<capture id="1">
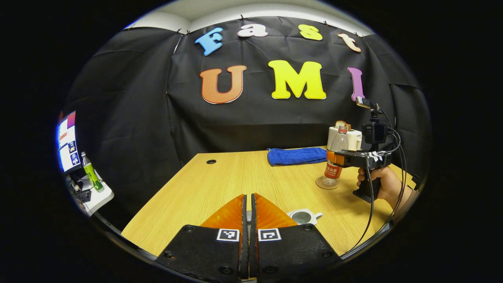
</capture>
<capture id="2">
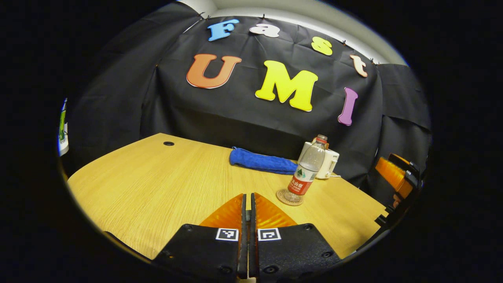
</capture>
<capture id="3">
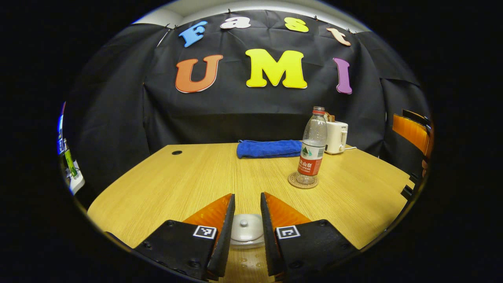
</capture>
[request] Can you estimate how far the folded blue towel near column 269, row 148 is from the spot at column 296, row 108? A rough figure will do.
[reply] Looks like 31 cm.
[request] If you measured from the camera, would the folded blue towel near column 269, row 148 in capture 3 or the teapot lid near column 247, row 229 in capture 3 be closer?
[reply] The teapot lid, by the look of it.
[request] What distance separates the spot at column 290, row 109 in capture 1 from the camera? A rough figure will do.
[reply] 66 cm from the camera.
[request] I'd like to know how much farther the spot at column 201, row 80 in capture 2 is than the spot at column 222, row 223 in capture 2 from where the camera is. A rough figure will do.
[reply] About 51 cm.
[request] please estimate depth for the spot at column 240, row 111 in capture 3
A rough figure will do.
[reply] 62 cm.
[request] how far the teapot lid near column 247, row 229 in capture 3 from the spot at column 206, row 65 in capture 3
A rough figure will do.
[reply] The distance is about 82 cm.
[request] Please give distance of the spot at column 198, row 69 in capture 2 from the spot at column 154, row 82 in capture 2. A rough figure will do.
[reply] They're about 31 cm apart.
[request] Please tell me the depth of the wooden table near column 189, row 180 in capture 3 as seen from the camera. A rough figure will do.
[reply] Approximately 31 cm.
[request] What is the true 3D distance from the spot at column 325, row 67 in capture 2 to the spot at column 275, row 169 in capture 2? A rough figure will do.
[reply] It's about 84 cm.
